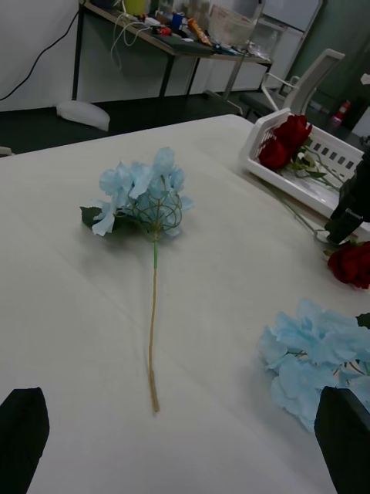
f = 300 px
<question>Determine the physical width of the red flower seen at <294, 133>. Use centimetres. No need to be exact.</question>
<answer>About 7 cm.</answer>
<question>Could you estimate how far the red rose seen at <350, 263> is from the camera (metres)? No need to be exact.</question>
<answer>Roughly 0.51 m from the viewpoint.</answer>
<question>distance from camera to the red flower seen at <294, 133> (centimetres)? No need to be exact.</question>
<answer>Roughly 73 cm.</answer>
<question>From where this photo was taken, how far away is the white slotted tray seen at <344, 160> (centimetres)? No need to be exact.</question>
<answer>82 cm or so.</answer>
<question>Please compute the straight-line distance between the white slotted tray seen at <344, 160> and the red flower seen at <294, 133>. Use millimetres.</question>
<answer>About 194 mm, straight-line.</answer>
